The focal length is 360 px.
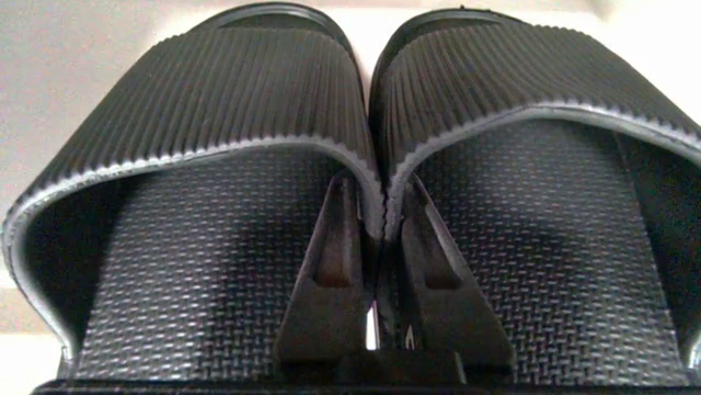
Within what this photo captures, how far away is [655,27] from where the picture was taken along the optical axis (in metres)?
0.24

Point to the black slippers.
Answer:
(219, 164)
